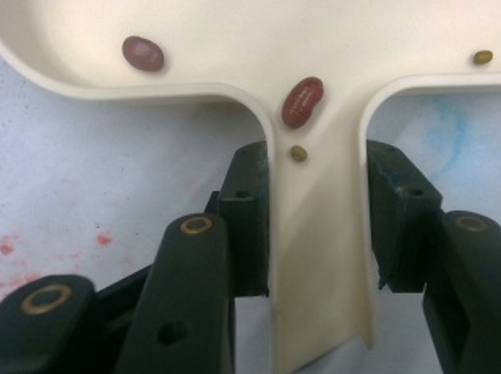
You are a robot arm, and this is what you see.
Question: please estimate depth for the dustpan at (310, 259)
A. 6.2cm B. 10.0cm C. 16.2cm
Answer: B

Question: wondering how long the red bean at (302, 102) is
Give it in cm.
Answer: 1.6cm

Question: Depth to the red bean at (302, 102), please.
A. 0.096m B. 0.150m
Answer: A

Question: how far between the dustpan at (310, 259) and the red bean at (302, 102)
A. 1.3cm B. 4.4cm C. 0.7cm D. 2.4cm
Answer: B

